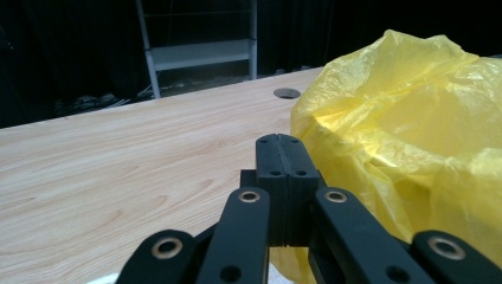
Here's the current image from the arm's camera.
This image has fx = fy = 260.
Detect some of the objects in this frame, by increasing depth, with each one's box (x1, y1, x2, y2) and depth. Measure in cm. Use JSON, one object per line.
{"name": "yellow plastic bag", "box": [291, 31, 502, 266], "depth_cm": 14.7}
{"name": "grey metal shelf", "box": [136, 0, 257, 98], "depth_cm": 167.7}

